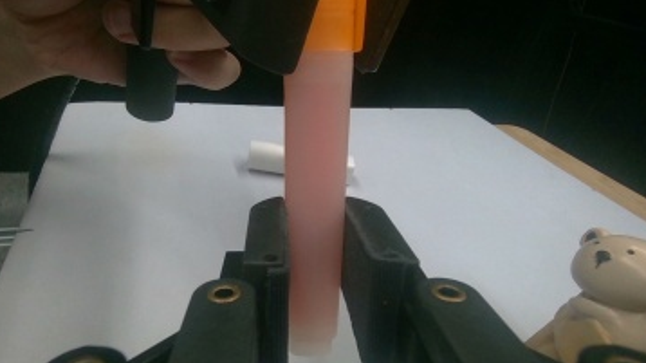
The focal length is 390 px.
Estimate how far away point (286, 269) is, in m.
0.07
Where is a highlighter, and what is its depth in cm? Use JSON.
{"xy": [318, 83], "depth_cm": 9.3}
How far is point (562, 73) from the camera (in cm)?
126.9
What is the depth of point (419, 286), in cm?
7.1
